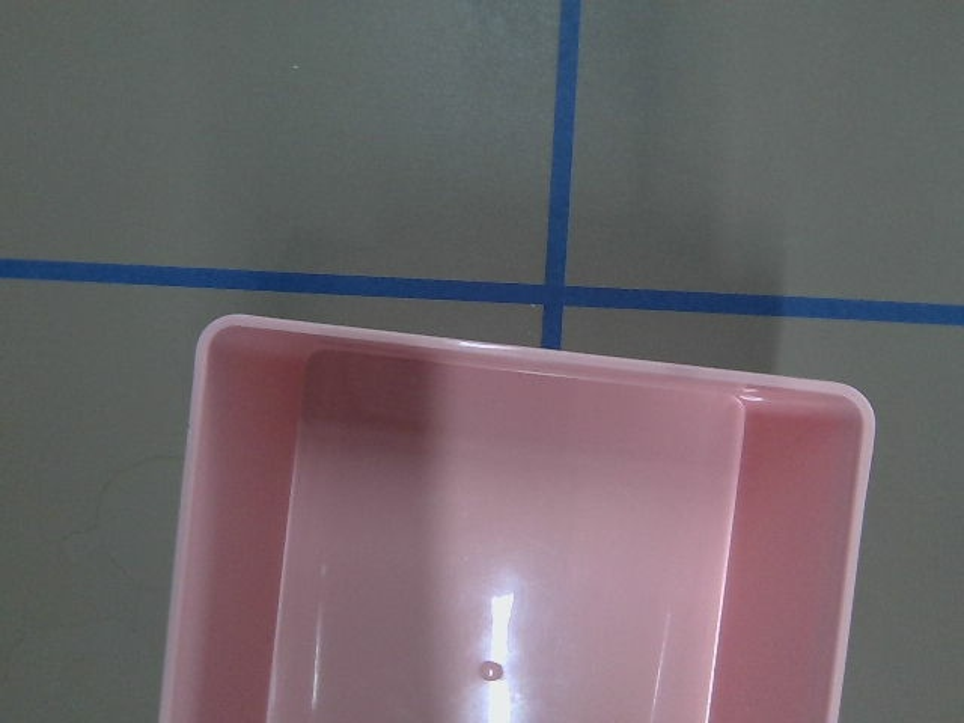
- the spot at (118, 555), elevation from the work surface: 0.000 meters
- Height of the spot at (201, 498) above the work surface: 0.094 meters
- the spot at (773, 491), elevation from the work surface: 0.038 meters
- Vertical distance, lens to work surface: 0.352 meters
